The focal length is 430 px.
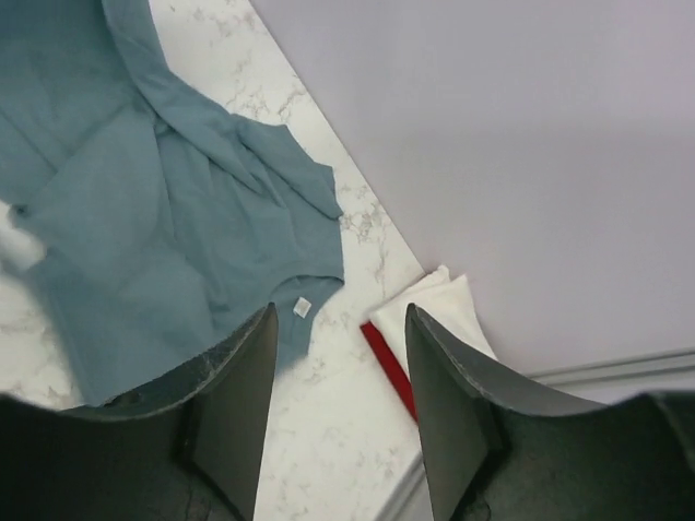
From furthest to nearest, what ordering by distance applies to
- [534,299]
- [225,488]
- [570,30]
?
[534,299]
[570,30]
[225,488]

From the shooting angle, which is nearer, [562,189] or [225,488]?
[225,488]

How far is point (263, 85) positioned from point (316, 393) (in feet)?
1.714

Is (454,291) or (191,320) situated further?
(454,291)

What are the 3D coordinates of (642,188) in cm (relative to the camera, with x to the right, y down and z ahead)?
(38.5, -9.4, 55.3)

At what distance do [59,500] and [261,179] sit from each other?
650 millimetres

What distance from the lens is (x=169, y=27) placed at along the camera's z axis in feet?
2.174

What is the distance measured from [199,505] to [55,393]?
450 millimetres

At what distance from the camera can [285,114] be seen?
2.460 ft

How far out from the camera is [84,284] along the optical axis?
1.546 feet

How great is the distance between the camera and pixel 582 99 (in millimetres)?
551

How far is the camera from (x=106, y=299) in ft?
1.575

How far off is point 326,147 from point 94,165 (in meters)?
0.388

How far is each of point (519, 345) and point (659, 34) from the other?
0.506 m

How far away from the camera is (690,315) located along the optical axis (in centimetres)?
58.1

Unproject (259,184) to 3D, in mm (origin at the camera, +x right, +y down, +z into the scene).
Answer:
(-136, -119, 663)

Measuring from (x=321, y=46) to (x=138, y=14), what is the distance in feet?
1.032

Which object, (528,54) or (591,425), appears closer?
(591,425)

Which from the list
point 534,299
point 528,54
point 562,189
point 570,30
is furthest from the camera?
point 534,299

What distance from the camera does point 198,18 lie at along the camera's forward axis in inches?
27.71

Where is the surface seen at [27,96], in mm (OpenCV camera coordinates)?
(-381, -195, 502)

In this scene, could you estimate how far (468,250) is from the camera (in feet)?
2.468

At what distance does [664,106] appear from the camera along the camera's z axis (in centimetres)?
50.4
